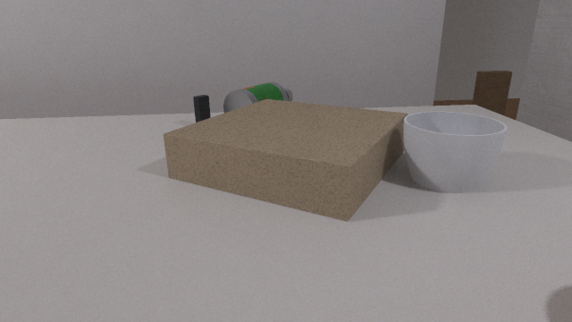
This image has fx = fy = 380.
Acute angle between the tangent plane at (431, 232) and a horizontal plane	0 deg
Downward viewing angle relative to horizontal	20 deg
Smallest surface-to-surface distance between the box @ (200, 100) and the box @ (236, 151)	9.7 cm
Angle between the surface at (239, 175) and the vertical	0 deg
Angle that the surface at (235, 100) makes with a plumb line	0 deg
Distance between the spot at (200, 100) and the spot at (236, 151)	26.7 cm
